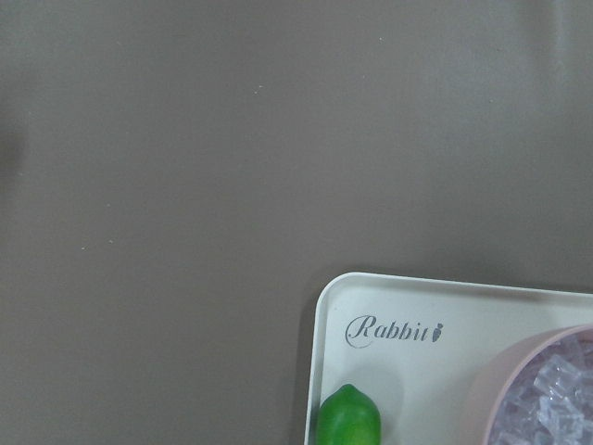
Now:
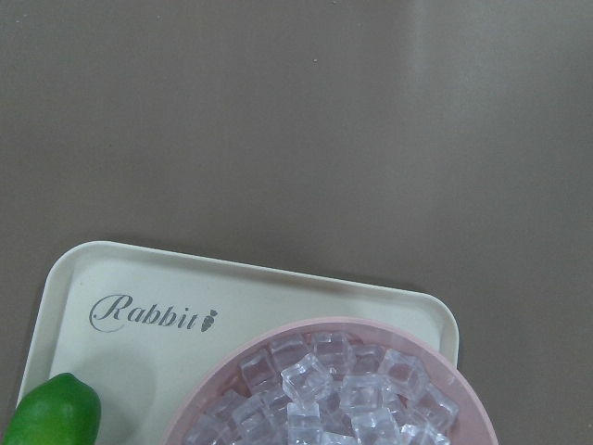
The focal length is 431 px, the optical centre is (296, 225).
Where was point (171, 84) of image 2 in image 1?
[381, 133]
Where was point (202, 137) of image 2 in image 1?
[410, 176]
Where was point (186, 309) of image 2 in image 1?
[418, 324]
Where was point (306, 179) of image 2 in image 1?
[497, 205]
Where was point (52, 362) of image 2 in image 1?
[322, 376]
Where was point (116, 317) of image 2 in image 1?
[365, 335]
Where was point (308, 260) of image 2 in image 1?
[507, 275]
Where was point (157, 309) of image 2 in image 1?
[396, 325]
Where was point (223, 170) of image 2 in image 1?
[431, 203]
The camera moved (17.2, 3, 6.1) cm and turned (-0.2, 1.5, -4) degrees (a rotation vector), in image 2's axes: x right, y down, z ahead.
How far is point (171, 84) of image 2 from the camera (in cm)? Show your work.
Match in image 1: (381, 133)
Lens distortion: small
Corrected for the turn = (381, 133) rotated by (0.2, -1.5, 4) degrees = (376, 138)
Shift in x = 376 - 171 = 205 px
Pixels from centre = 376 - 296 = 80 px
Depth = (focal length * move right - pixels from centre * move ahead) / shift = (431 * 17.2 - 80 * 6.1) / 205 = (7413.2 - 488) / 205 = 6925.2 / 205 = 33.8 cm
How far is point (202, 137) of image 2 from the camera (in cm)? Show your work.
Match in image 1: (410, 176)
Lens distortion: small
Corrected for the turn = (410, 176) rotated by (0.2, -1.5, 4) degrees = (401, 182)
Shift in x = 401 - 202 = 199 px
Pixels from centre = 401 - 296 = 105 px
Depth = (focal length * move right - pixels from centre * move ahead) / shift = (431 * 17.2 - 105 * 6.1) / 199 = (7413.2 - 640.5) / 199 = 6772.7 / 199 = 34.0 cm
